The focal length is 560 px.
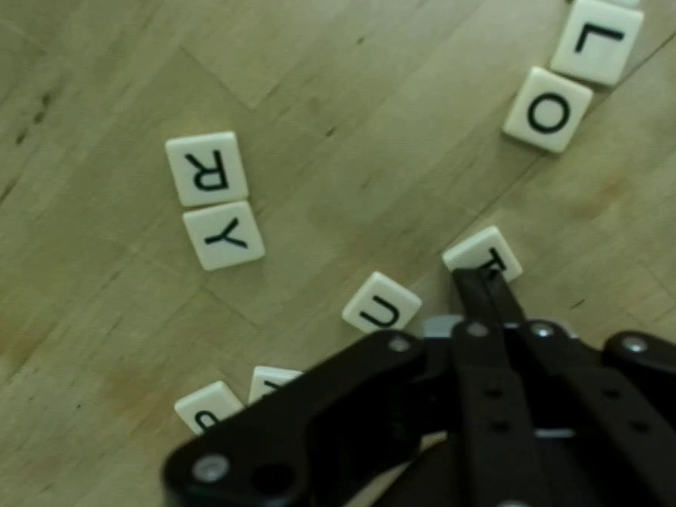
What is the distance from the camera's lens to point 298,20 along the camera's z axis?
142 millimetres

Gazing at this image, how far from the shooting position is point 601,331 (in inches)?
7.17

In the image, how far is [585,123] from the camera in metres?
0.153

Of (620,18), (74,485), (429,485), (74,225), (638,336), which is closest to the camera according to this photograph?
(429,485)

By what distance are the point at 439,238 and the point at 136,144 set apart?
0.090 metres

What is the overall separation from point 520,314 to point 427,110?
0.197 ft

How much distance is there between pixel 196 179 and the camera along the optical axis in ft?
0.508

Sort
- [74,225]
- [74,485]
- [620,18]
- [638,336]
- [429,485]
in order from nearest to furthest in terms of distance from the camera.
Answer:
[429,485]
[638,336]
[620,18]
[74,225]
[74,485]

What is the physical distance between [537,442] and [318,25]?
0.109 meters

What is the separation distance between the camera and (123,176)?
159 mm

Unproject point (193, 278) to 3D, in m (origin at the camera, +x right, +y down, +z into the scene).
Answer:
(-0.044, 0.008, 0.173)

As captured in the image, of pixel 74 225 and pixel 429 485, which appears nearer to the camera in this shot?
pixel 429 485

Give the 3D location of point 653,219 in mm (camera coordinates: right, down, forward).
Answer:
(96, -10, 165)

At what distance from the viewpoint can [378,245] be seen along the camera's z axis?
0.168 meters

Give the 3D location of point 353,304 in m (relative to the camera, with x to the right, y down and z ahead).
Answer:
(0.005, 0.016, 0.173)

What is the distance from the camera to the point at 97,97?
150 millimetres

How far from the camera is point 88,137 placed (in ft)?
0.507

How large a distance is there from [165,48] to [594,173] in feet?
0.402

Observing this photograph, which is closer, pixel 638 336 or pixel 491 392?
pixel 491 392

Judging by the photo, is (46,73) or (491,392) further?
(46,73)

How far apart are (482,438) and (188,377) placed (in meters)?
0.128

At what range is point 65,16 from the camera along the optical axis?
0.463 ft

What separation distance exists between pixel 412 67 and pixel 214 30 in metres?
0.051
